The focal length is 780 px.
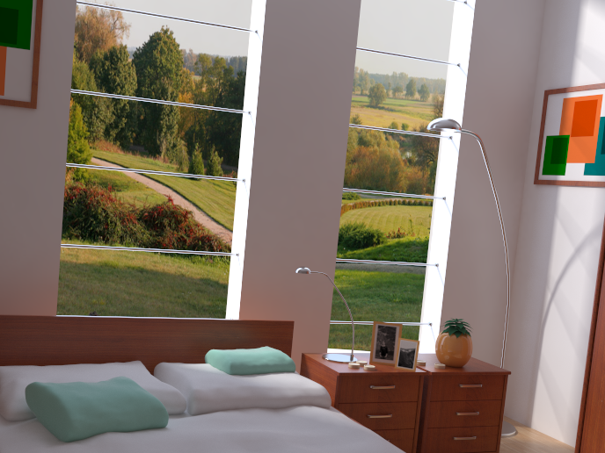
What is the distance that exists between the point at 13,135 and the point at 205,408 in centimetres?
148

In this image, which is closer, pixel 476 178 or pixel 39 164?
pixel 39 164

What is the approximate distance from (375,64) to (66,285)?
9.44 feet

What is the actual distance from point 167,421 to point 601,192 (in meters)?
2.51

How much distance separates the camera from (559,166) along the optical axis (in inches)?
169

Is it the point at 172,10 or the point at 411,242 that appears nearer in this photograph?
the point at 172,10

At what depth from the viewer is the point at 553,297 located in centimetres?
426

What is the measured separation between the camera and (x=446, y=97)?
4470mm

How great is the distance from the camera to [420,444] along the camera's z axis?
3537 mm

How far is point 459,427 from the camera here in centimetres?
362

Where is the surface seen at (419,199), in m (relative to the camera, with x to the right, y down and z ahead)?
(0.91, -0.21, 6.20)

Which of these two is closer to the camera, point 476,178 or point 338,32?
point 338,32

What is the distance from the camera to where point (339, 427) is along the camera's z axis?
9.51ft

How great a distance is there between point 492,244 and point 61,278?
299 cm

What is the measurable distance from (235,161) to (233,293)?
216cm

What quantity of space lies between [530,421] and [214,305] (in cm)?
256

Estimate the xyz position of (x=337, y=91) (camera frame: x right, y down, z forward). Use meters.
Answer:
(0.17, -0.68, 3.99)

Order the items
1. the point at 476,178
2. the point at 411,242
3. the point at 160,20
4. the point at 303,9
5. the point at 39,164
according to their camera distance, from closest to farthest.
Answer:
the point at 39,164 → the point at 303,9 → the point at 476,178 → the point at 160,20 → the point at 411,242

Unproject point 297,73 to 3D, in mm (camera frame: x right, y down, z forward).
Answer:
(-26, -756, 3894)

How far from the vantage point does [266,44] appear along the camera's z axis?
12.5 ft

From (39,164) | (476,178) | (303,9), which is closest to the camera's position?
(39,164)

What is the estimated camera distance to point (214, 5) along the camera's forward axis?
5.81 m

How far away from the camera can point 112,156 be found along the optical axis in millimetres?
5599
